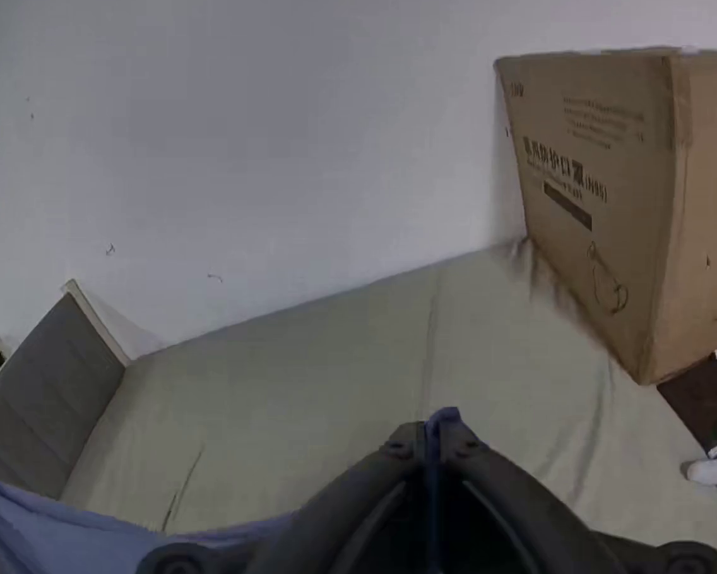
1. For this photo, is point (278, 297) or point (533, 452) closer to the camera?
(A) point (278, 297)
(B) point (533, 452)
B
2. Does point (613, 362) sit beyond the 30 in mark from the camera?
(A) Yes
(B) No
B
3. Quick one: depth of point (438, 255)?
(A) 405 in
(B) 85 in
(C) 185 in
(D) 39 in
D
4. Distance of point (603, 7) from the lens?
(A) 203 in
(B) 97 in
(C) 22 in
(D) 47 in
C
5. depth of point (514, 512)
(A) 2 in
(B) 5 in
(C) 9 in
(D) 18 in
A
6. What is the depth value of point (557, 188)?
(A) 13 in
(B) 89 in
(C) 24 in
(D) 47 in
C
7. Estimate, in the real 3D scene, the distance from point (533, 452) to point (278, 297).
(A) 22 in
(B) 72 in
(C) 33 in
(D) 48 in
C
